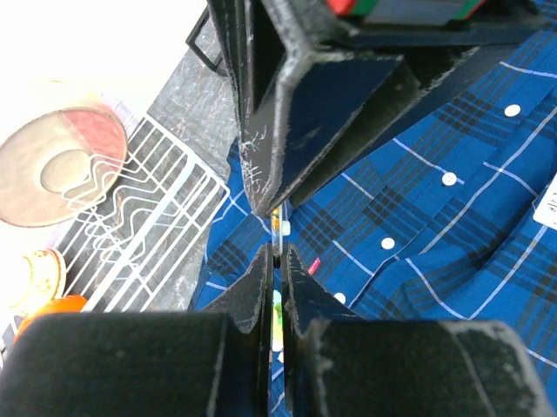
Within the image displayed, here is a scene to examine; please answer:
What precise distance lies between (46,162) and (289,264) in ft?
1.47

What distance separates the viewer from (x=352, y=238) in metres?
0.36

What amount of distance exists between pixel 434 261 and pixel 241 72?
10.89 inches

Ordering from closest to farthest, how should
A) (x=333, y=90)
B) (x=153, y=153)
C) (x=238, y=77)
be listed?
1. (x=333, y=90)
2. (x=238, y=77)
3. (x=153, y=153)

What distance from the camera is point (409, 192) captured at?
1.134ft

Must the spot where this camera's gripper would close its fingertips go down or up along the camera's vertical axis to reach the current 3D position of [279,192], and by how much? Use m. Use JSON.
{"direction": "up", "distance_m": 0.024}

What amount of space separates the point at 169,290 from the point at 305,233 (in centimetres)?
21.0

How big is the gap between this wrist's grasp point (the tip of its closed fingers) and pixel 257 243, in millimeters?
240

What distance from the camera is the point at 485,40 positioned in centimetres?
6.9

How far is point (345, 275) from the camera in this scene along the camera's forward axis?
346mm

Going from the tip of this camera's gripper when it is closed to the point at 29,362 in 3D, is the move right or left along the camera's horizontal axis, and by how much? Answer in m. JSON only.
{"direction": "left", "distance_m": 0.022}

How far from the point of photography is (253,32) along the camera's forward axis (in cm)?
7.1

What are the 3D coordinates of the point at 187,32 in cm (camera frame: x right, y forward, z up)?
(-17.1, 59.9, 31.5)

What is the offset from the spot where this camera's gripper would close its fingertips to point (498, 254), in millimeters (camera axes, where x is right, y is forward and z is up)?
(174, 122, -17)

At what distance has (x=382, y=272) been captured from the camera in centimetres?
32.0

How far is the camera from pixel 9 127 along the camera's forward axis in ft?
1.23

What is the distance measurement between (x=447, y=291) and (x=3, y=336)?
0.73m

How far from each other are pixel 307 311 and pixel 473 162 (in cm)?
31.0

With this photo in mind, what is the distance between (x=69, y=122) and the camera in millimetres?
425

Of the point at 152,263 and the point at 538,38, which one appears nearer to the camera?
the point at 538,38

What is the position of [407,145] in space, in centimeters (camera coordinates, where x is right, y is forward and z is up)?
(13.2, 36.1, 6.9)

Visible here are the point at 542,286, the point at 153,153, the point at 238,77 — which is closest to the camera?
the point at 238,77

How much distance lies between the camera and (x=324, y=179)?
121 millimetres

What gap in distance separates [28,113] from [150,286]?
25.7cm

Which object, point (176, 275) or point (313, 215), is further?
point (176, 275)

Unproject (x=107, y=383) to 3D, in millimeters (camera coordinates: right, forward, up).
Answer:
(-16, 30, -16)

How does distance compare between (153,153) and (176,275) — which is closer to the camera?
(176,275)
